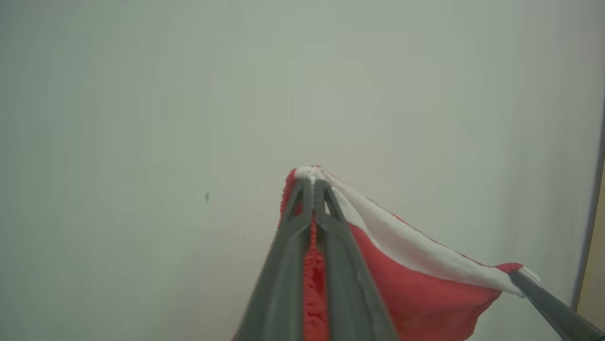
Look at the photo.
measured depth of the plain pale wall at pixel column 142, row 119 ... 237 millimeters
pixel column 382, row 111 distance from viewpoint ... 427 millimeters
how much farther pixel column 336, row 167 is than pixel column 169, row 239 ... 97 millimeters
d(pixel column 382, row 111, the plain pale wall at pixel column 142, row 119) ... 375 millimeters
pixel column 313, row 112 distance from pixel column 169, row 239 ... 241 millimeters
farther of pixel column 313, row 112 and pixel column 173, row 31 ... pixel column 313, row 112
depth to pixel column 137, row 46 ... 234 millimeters
